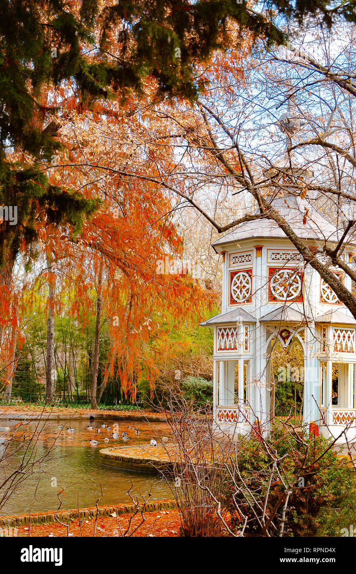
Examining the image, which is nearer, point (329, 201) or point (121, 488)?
point (121, 488)

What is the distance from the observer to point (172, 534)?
14.8 feet

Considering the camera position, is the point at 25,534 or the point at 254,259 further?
the point at 254,259

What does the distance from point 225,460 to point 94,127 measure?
4578 millimetres

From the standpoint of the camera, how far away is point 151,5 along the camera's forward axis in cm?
403

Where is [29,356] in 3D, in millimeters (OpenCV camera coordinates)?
(-7526, 3534, 26828)

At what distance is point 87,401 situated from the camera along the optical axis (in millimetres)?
21656

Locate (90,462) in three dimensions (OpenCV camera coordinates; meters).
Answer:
(-1.51, 3.04, 9.19)

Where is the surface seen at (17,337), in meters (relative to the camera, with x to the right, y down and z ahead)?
(-2.14, 0.68, 7.10)

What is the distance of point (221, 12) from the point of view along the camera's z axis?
12.7 feet

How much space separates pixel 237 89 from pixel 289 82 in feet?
2.62

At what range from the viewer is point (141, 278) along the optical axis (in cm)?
879

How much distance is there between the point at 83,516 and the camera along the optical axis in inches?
206

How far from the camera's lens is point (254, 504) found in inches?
161

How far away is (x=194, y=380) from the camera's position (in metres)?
18.0

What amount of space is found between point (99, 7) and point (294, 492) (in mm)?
4242

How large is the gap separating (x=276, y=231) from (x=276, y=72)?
13.7 feet

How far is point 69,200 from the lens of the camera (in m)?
4.20

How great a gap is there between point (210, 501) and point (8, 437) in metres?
10.1

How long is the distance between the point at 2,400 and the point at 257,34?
19.6 meters

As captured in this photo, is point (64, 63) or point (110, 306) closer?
point (64, 63)
